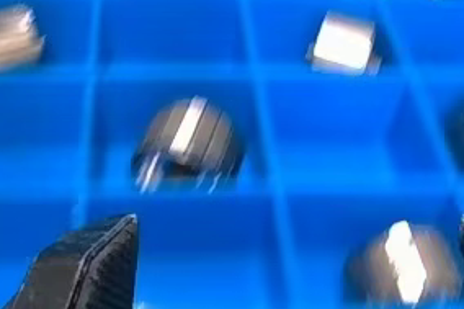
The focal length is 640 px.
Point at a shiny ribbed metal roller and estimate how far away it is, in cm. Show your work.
Location: (190, 146)
Edges: (139, 145), (240, 140)
Apparent size = √((240 - 139)² + (145 - 140)²) = 101 px
True size ≈ 3.2 cm
Distance from the camera = focal length × true size / apparent size = 640 × 3.2 / 101 = 20.3 cm
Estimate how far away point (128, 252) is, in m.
0.095
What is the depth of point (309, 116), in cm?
21.8
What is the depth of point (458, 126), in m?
0.214
